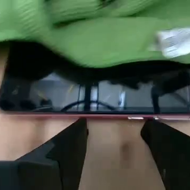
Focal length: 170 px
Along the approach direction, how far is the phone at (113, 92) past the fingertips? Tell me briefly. Approximately 0.8 cm.
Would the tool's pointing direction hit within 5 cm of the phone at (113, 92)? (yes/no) yes
